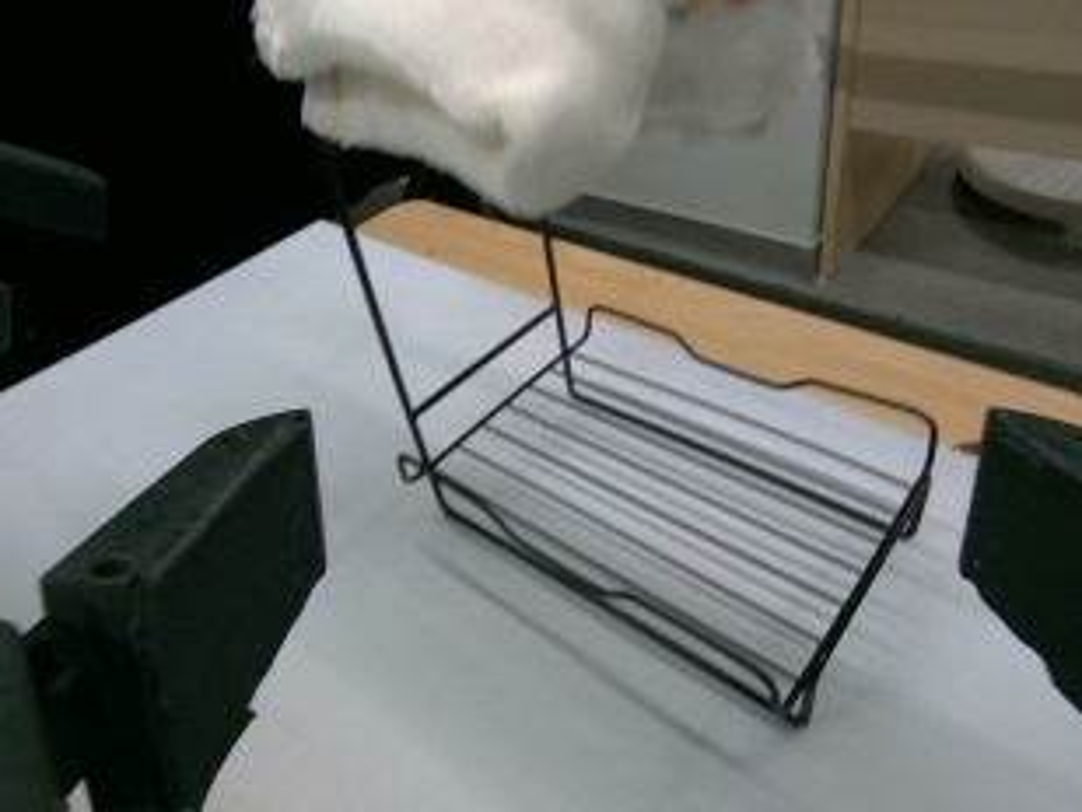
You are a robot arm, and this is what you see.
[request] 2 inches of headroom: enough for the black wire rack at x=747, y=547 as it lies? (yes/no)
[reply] yes
